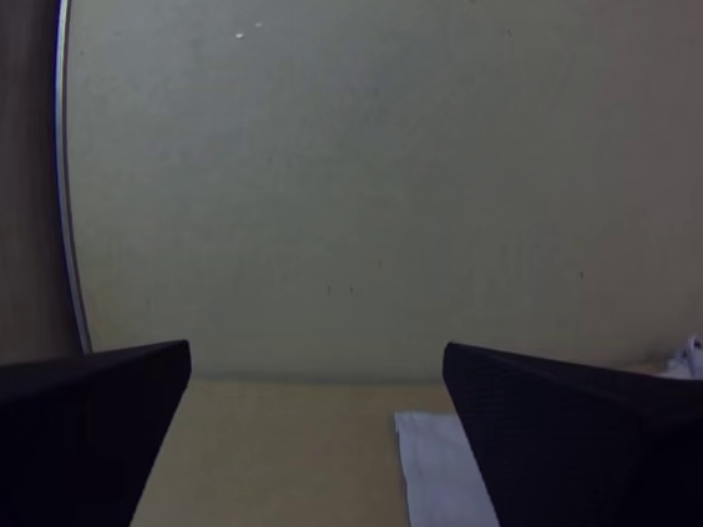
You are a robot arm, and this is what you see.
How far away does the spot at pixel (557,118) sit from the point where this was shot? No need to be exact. 0.51 meters.
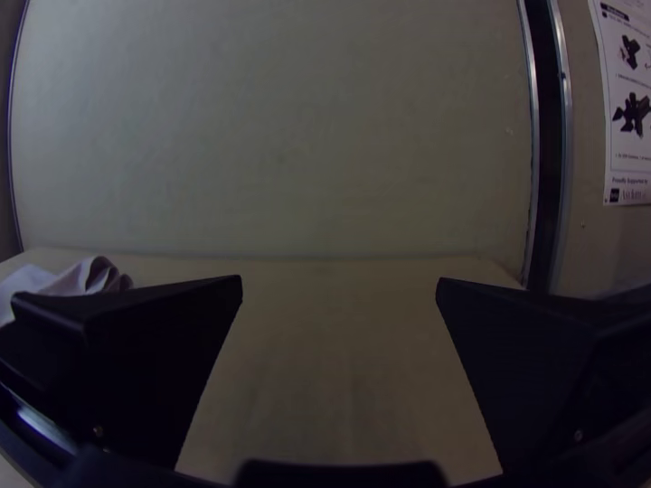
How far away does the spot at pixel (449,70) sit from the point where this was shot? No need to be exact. 0.47 meters.
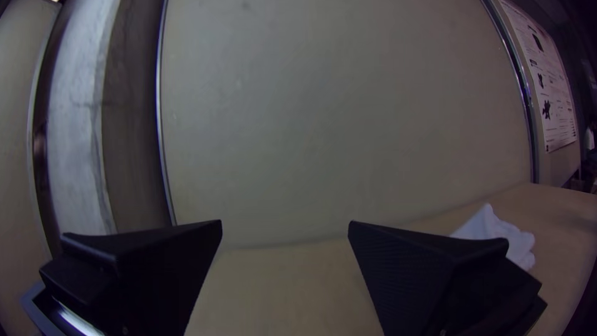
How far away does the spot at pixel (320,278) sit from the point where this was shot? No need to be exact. 0.37 meters.
